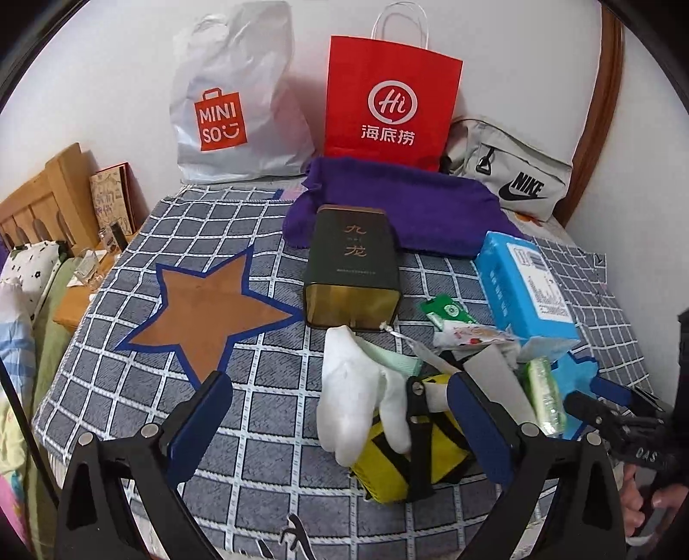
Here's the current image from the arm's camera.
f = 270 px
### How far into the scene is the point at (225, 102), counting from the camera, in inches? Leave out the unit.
11

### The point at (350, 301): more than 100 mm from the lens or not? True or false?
True.

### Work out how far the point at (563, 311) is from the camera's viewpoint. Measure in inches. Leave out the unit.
8

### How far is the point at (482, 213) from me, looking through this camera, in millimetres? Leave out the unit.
405

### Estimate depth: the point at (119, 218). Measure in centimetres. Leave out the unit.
53

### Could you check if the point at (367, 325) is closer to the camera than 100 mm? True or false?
False.

